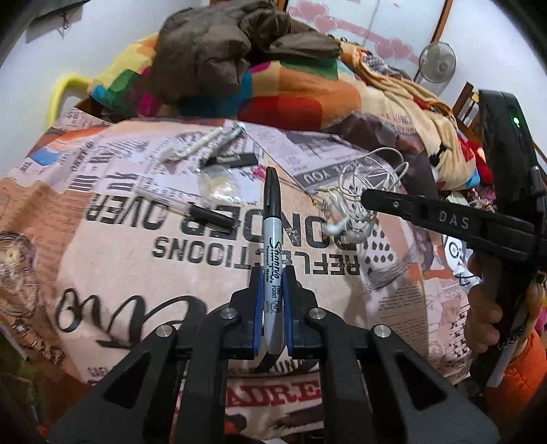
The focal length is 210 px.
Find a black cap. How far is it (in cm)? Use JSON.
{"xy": [191, 209], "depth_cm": 19.9}
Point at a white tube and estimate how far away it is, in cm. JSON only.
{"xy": [202, 143], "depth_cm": 26.9}
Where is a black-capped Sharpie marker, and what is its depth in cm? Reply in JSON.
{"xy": [272, 252], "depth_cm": 12.5}
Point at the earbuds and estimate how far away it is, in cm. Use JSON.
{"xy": [352, 228], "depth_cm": 23.3}
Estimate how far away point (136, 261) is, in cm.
16.7
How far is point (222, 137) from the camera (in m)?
0.285
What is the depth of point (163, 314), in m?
0.147
